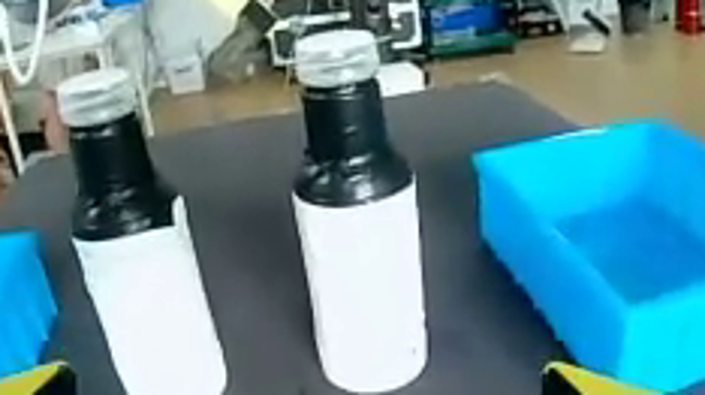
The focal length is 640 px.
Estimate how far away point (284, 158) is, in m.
0.717
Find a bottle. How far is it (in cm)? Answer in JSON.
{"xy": [134, 224], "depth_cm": 30.0}
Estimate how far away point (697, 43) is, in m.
3.625
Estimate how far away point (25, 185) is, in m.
0.741
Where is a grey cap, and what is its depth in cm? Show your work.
Position in the image: (332, 58)
Edges: (296, 58), (378, 58)
Size in pixels = 378 - 296 = 82 px
Physical size ~ 3.8 cm
Distance from the camera = focal length * physical size / size in pixels = 640 * 3.8 / 82 = 29.7 cm
